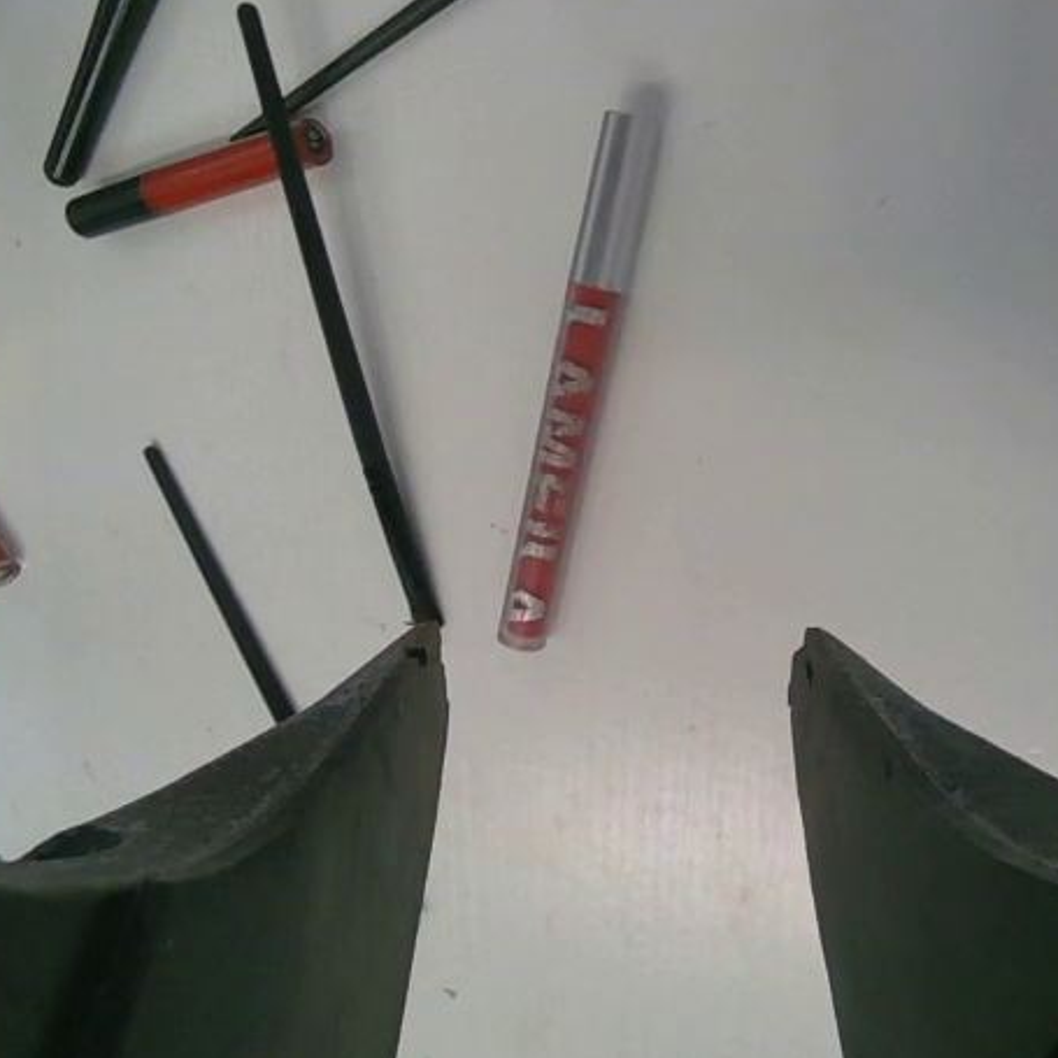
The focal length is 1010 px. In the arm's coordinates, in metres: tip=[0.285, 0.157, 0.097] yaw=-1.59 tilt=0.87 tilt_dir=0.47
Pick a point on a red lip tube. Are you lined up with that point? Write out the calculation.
Red lip tube: at (573, 394)
Spot straight below the gripper: (812, 551)
Offset right in the picture ≈ -0.058 m
Offset up in the picture ≈ 0.035 m
Picture right, in the arm's axes = (cos(yaw), sin(yaw)) = (cos(-1.59), sin(-1.59)) = (-0.019, -1.000)
Picture up, in the arm's axes = (-sin(yaw), cos(yaw)) = (1.000, -0.019)
Move = offset right × picture right + offset up × picture up = -0.058 × (-0.019, -1.000) + 0.035 × (1.000, -0.019) = (0.036, 0.057) m
New position = tip + move = (0.285, 0.157) + (0.036, 0.057) = (0.321, 0.214) m
Distance to move = √(0.036² + 0.057²) = 0.067 m
Lined up (within 0.02 m)? 0.067 ≥ 0.02, so no
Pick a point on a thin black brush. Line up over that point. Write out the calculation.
Thin black brush: at (333, 298)
Spot straight below the gripper: (812, 551)
Offset right in the picture ≈ -0.133 m
Offset up in the picture ≈ 0.059 m
Picture right, in the arm's axes = (cos(yaw), sin(yaw)) = (cos(-1.59), sin(-1.59)) = (-0.019, -1.000)
Picture up, in the arm's axes = (-sin(yaw), cos(yaw)) = (1.000, -0.019)
Move = offset right × picture right + offset up × picture up = -0.133 × (-0.019, -1.000) + 0.059 × (1.000, -0.019) = (0.062, 0.132) m
New position = tip + move = (0.285, 0.157) + (0.062, 0.132) = (0.347, 0.289) m
Distance to move = √(0.062² + 0.132²) = 0.146 m
Lined up already (within 0.02 m)? 0.146 ≥ 0.02, so no
